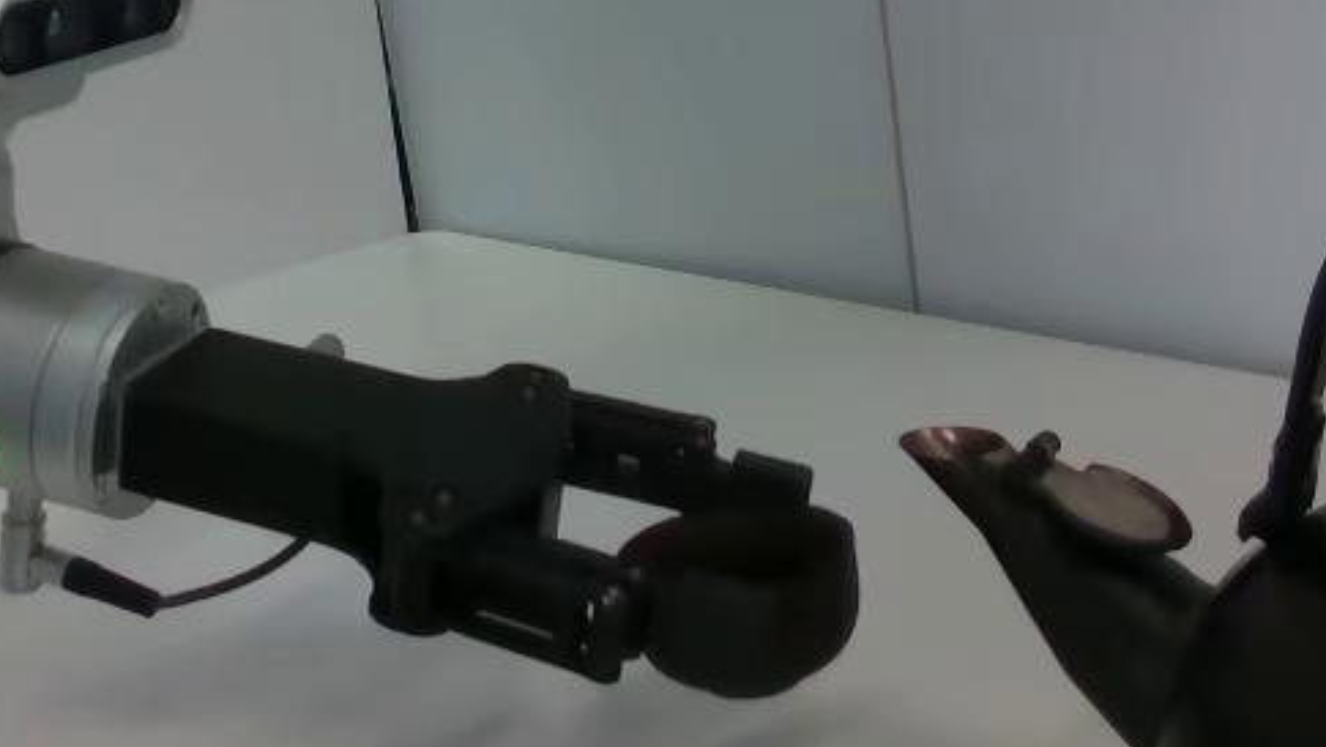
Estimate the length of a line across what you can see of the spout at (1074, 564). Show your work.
True size ≈ 3.2 cm
Opposite edges: (1022, 603), (1166, 498)
Size in the image = √((1166 - 1022)² + (603 - 498)²) = 178 px
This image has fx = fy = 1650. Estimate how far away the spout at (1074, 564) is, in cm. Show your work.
Depth = focal length × true size / size in the image = 1650 × 3.2 / 178 = 29.7 cm
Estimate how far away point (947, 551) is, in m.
0.482
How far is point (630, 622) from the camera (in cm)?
31.9
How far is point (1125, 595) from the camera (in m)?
0.292
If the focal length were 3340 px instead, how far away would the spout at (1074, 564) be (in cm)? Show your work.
Depth = focal length × true size / size in the image = 3340 × 3.2 / 178 = 60.0 cm
